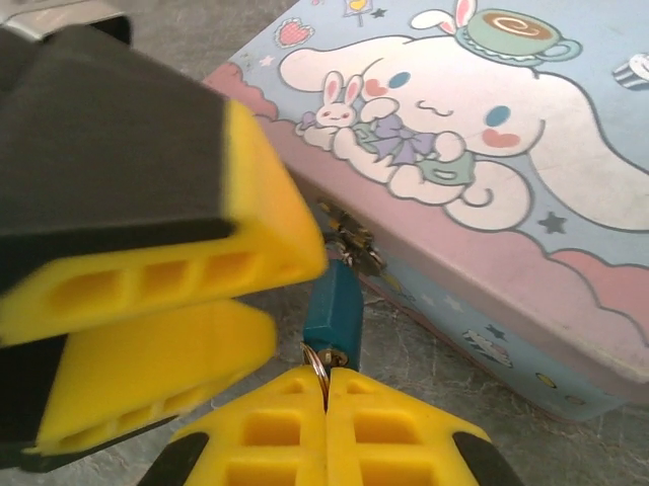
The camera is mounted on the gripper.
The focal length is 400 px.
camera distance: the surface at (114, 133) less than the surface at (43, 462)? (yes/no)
Yes.
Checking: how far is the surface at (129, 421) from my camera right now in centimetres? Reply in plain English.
It's 10.0 cm away.
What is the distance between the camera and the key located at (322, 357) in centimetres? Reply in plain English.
9.6 cm.
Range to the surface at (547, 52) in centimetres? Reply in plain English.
Approximately 11.7 cm.
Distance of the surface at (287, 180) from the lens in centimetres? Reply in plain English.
Around 8.6 cm.
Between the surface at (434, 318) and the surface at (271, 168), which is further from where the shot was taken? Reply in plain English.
The surface at (434, 318) is the more distant one.
